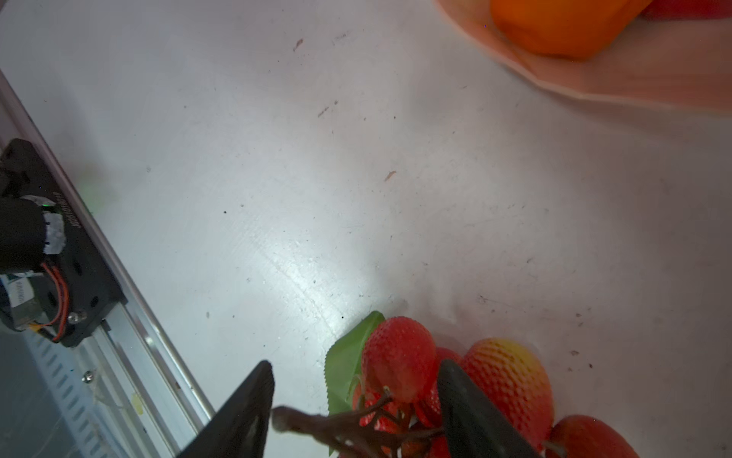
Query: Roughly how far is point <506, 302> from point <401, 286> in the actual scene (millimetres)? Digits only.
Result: 64
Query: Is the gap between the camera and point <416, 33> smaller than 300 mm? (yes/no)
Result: yes
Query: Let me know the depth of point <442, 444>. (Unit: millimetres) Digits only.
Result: 114
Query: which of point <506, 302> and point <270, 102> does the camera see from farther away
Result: point <270, 102>
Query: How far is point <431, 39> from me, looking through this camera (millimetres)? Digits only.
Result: 175
